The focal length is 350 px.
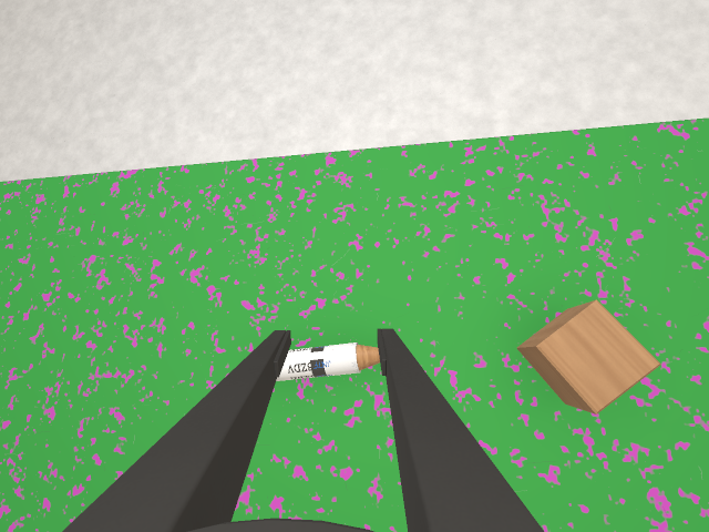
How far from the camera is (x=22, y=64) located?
159.5 centimetres

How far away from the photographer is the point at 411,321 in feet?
0.75

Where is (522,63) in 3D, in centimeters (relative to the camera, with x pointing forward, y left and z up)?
(115.4, -55.5, 66.8)

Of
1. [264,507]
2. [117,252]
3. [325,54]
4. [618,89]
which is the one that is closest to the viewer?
[264,507]

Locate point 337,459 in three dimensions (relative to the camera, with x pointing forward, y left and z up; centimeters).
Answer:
(21.7, 1.1, -12.0)

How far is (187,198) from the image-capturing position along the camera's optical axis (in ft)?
0.93

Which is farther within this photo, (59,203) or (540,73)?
(540,73)

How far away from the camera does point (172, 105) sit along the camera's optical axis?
54.17 inches

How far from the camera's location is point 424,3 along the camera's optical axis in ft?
4.21

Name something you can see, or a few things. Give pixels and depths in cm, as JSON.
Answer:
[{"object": "cube", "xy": [587, 357], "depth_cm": 17.2}, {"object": "marker", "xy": [328, 360], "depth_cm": 21.4}]

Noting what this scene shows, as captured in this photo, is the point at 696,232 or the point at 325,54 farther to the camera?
the point at 325,54

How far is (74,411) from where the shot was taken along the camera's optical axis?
0.839ft

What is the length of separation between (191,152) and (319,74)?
55.8 centimetres

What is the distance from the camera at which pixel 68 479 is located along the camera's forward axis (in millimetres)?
244

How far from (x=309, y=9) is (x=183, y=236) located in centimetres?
147.7

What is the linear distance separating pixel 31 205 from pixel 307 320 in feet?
0.92

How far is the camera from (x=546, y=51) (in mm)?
1149

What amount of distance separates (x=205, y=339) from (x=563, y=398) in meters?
0.23
